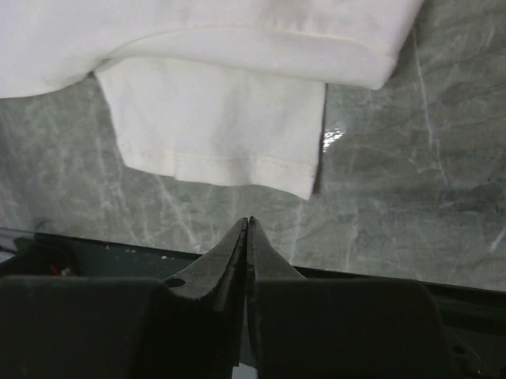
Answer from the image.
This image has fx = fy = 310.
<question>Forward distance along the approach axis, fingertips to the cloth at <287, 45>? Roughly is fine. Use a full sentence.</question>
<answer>Along where the gripper points, the separation between its tips and the cloth at <287, 45> is 6 cm.</answer>
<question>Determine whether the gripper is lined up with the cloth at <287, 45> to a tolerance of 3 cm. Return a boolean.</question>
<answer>false</answer>
